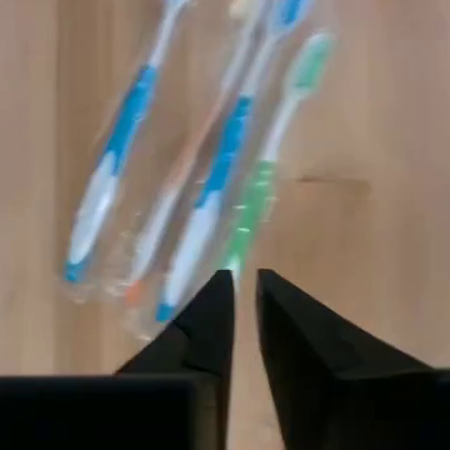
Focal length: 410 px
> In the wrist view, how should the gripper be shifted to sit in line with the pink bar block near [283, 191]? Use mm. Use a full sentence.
There isn't a pink bar block in this view.
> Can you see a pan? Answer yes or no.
No.
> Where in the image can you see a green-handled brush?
[269, 163]
